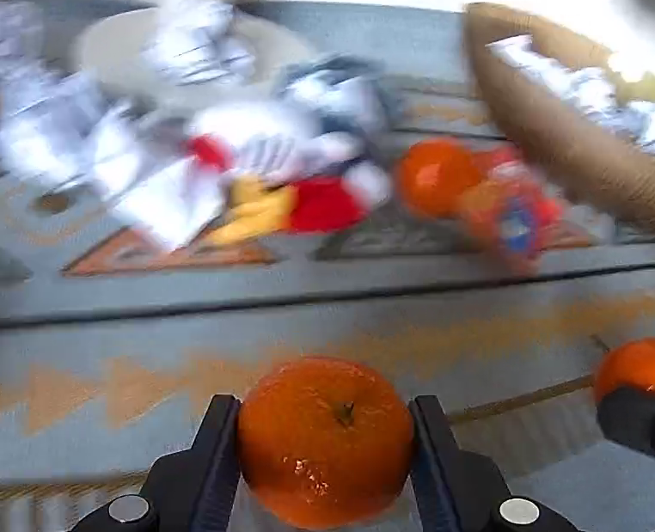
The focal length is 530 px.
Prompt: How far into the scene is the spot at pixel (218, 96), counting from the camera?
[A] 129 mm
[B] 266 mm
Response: [B] 266 mm

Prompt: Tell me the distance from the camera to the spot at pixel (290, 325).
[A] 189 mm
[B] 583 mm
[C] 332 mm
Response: [A] 189 mm

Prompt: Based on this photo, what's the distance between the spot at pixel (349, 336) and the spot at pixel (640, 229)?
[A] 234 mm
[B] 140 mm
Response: [A] 234 mm

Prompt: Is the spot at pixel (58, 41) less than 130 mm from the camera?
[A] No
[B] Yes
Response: [A] No

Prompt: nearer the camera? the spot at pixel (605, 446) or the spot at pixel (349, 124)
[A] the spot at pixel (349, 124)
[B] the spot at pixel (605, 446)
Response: [B] the spot at pixel (605, 446)

